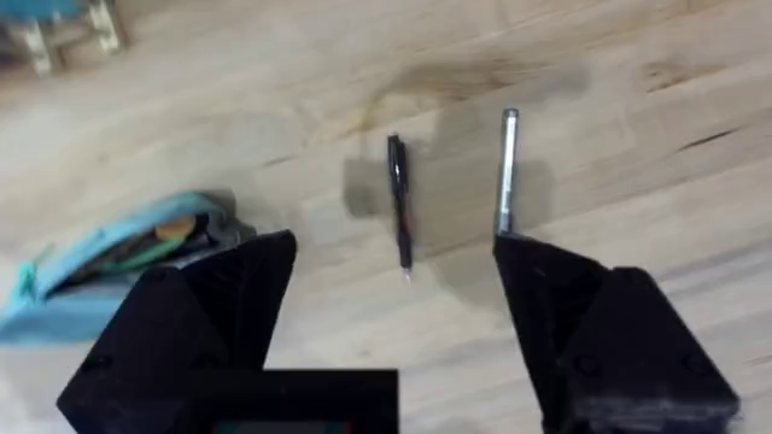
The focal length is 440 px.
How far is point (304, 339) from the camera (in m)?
0.456
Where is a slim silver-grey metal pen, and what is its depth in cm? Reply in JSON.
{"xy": [507, 169], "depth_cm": 41.5}
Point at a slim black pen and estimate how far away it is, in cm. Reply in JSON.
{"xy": [398, 206], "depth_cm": 42.8}
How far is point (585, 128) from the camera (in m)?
0.414
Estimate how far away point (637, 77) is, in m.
0.406
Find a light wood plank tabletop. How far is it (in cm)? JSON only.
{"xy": [676, 157], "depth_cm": 41.4}
